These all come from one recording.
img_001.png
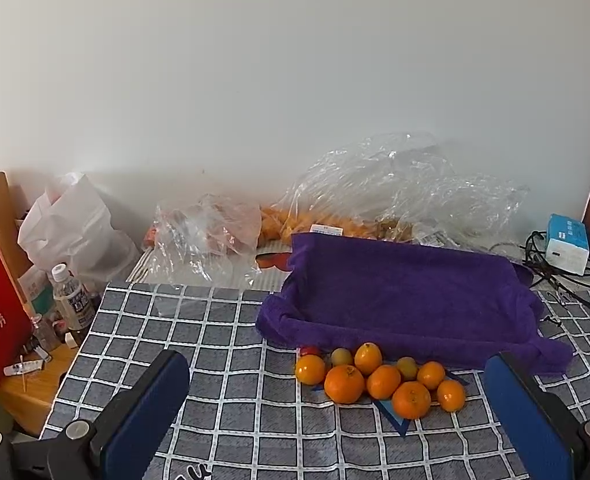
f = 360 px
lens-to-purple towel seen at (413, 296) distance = 48.5 centimetres
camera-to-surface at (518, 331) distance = 40.3 centimetres
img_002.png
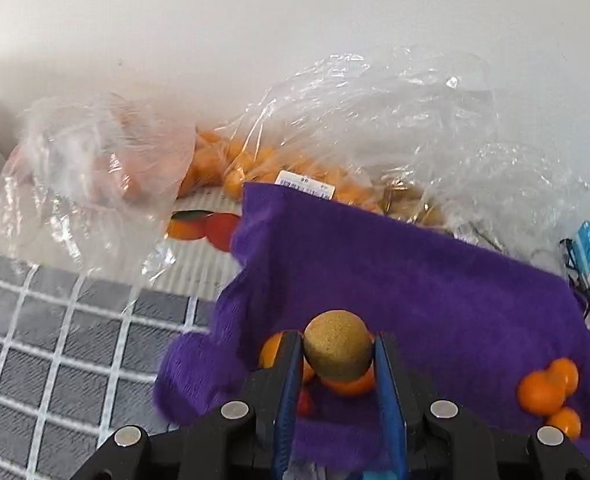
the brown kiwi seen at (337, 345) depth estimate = 11.0 centimetres
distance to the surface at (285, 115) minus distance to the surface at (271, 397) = 26.2 centimetres
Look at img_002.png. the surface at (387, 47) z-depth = 34.6 centimetres
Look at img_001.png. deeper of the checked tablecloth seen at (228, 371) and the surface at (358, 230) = the surface at (358, 230)
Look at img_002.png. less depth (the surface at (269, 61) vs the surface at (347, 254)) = the surface at (347, 254)
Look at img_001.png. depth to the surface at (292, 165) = 65.4 centimetres
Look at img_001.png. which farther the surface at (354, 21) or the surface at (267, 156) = the surface at (267, 156)
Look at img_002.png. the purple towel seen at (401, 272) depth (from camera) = 31.1 centimetres
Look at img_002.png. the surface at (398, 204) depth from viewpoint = 36.0 centimetres
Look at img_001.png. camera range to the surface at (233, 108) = 61.1 centimetres
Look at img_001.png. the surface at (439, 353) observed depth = 37.3 centimetres
